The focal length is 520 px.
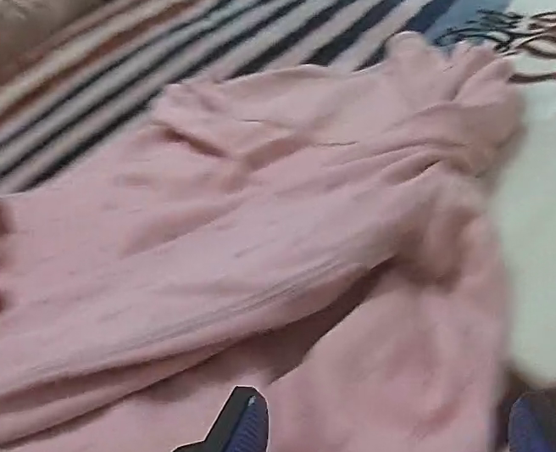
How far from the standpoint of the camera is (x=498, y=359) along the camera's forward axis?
0.16 meters

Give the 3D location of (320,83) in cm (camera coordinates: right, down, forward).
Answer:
(3.1, -11.3, 40.3)

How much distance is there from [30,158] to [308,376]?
0.38 metres

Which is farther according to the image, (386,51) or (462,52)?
(386,51)

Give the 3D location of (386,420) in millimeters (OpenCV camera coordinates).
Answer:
(31, 58, 146)

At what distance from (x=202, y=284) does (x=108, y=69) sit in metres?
0.49

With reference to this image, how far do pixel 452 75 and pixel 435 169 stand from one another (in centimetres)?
13.8

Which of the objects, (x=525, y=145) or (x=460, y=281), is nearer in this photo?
(x=460, y=281)

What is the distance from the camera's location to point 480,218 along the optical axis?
208mm

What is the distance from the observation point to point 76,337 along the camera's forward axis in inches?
8.12

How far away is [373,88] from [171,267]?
0.22m

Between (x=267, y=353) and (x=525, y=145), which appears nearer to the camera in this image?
(x=267, y=353)

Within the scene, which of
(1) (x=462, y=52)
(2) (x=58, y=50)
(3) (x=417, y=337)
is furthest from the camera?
(2) (x=58, y=50)

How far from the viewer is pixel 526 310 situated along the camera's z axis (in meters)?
0.20

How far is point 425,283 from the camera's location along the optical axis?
198mm

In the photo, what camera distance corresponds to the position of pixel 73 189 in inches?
12.29

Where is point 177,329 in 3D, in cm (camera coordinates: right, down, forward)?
(-4.0, 3.9, 19.6)

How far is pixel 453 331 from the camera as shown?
0.17 metres

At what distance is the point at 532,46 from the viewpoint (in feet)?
1.36

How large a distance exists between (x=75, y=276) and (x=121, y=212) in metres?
0.05

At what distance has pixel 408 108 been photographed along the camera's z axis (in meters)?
0.35

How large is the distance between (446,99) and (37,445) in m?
0.30

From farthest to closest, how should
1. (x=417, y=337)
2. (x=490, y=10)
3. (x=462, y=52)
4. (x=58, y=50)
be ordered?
(x=58, y=50) → (x=490, y=10) → (x=462, y=52) → (x=417, y=337)
